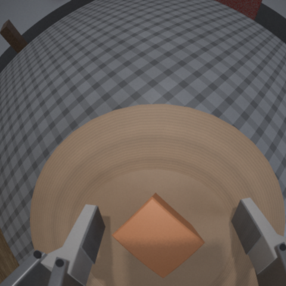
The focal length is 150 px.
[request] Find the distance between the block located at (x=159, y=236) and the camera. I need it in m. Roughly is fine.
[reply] 0.07 metres
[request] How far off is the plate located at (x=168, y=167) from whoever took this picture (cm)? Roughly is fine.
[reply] 11 centimetres
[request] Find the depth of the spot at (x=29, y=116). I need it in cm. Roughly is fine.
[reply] 16 centimetres
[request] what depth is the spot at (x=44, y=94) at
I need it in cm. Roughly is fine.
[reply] 16 centimetres
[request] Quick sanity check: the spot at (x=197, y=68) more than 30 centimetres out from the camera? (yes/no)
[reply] No
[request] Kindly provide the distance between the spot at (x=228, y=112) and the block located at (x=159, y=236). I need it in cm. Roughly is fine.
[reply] 12 centimetres
